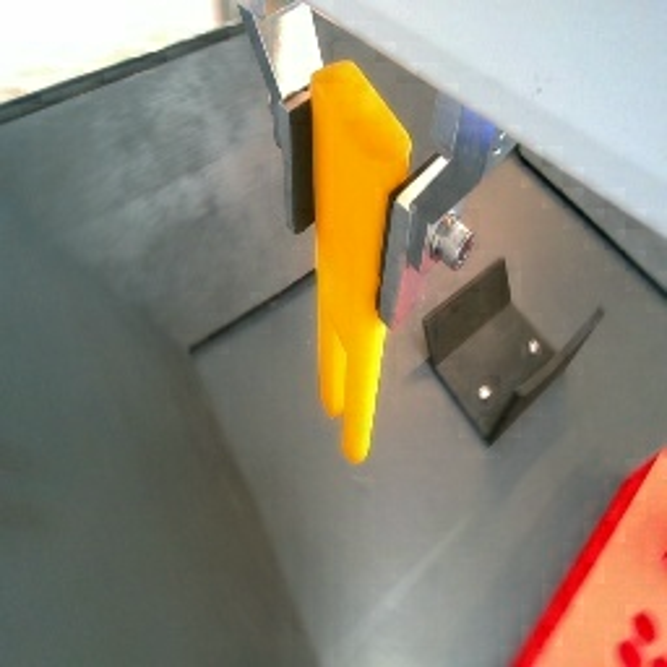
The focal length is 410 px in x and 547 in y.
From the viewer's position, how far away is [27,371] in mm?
261

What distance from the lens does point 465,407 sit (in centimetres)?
39.6

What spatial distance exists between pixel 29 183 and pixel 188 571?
28.9cm

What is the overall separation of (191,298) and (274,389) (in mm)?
109

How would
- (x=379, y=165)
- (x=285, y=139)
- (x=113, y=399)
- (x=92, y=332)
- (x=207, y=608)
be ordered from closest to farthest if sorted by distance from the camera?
(x=379, y=165)
(x=285, y=139)
(x=207, y=608)
(x=113, y=399)
(x=92, y=332)

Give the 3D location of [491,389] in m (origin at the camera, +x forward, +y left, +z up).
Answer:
(0.406, -0.165, -0.040)

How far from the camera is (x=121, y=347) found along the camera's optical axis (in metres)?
0.34

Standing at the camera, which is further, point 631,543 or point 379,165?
point 631,543

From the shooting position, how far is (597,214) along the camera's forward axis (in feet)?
1.71

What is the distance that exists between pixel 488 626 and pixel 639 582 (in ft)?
0.35

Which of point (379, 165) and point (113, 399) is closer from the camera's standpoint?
point (379, 165)

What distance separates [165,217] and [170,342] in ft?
0.30

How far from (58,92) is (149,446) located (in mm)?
263

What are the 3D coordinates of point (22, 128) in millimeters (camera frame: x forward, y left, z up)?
(353, 265, 136)

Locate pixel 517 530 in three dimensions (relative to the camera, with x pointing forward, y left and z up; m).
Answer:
(0.352, -0.167, -0.127)

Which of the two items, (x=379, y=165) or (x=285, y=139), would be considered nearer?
(x=379, y=165)

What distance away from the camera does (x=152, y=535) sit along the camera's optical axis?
0.26m

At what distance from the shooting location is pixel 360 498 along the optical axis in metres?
0.36

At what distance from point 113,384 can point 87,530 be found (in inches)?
3.96

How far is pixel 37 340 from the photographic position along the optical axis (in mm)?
281

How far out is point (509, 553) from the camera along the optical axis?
0.34 m

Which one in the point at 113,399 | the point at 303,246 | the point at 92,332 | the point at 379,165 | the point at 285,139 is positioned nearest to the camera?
the point at 379,165

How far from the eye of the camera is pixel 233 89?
0.42 meters
